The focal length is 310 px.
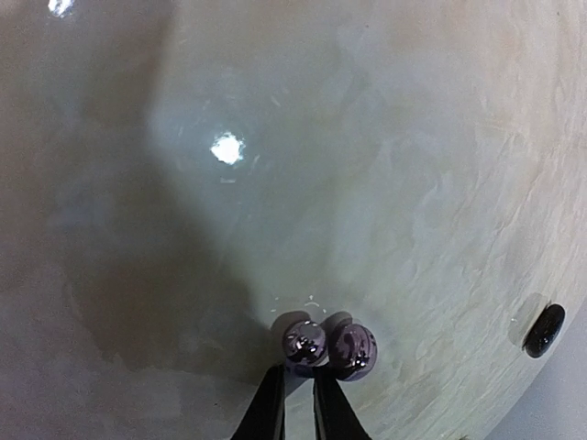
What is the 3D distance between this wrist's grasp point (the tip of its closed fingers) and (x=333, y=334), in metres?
0.020

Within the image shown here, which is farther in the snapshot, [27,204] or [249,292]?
[249,292]

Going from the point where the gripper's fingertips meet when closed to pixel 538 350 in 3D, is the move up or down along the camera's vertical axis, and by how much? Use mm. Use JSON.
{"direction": "down", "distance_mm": 69}

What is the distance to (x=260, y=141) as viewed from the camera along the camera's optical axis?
0.067 meters

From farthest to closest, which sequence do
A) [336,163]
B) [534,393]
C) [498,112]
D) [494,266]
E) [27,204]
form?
1. [534,393]
2. [494,266]
3. [498,112]
4. [336,163]
5. [27,204]

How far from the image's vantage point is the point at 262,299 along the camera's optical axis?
0.266 ft

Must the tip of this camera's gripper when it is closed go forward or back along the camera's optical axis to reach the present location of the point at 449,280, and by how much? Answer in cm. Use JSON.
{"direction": "forward", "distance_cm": 2.4}

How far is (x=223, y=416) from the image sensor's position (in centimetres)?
9.1

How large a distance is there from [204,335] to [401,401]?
4.88 inches

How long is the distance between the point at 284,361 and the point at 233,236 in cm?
4.8

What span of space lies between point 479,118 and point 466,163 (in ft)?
0.057

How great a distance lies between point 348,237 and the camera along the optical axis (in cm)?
8.6

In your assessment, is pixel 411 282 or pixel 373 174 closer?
pixel 373 174

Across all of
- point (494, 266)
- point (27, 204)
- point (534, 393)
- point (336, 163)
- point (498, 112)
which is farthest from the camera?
point (534, 393)

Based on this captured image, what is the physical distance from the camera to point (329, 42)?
6.5 cm

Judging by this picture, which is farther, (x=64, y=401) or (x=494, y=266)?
(x=494, y=266)

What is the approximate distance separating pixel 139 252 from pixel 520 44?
0.156 meters

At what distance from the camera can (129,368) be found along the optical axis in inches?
2.78

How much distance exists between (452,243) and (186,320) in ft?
0.316

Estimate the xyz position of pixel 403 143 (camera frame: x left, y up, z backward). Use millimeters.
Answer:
(-30, 21, -83)

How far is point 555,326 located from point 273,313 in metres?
0.283

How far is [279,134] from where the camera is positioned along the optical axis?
6.8cm

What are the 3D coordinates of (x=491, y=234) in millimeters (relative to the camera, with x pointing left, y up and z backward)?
(-88, -7, -122)

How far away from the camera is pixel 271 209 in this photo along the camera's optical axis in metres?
0.073

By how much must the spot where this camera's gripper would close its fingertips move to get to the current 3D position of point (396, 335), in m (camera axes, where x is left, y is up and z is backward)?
(-0.039, 0.006, -0.021)

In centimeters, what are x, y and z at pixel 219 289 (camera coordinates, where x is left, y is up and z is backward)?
(1.9, -1.7, -7.4)

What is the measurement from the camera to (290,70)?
0.064 metres
